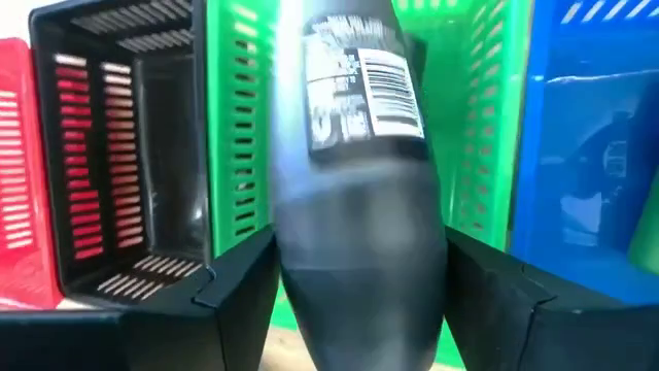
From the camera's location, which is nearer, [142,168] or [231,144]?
[231,144]

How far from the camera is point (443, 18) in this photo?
0.529 ft

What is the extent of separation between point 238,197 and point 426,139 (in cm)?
10.0

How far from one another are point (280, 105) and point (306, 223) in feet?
0.10

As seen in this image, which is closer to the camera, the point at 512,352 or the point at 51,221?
the point at 512,352

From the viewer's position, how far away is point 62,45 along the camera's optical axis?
0.18 metres

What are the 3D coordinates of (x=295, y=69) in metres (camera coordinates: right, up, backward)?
(-0.008, 0.027, -0.079)

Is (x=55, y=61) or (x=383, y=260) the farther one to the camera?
(x=55, y=61)

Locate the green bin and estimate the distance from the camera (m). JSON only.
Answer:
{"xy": [239, 123], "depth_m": 0.154}

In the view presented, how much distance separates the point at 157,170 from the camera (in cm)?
22.5

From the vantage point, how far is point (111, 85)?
0.21 m

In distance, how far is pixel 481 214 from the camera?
11.9cm

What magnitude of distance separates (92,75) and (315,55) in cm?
18.3

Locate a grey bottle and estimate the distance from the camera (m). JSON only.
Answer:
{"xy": [358, 155], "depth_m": 0.073}

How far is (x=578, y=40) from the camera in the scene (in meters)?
0.14

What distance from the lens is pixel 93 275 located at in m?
0.20

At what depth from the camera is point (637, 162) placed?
5.45 inches

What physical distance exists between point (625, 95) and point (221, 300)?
17.1 cm

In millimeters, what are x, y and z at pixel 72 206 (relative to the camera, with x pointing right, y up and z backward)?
(-148, -12, -192)
